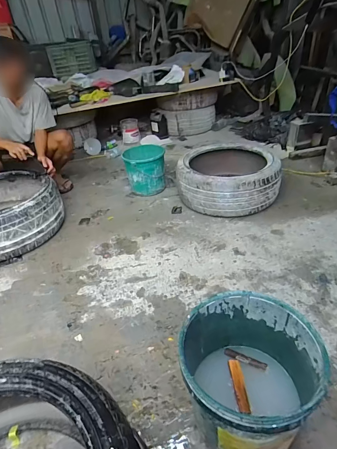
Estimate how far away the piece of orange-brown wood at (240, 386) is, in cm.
78.9
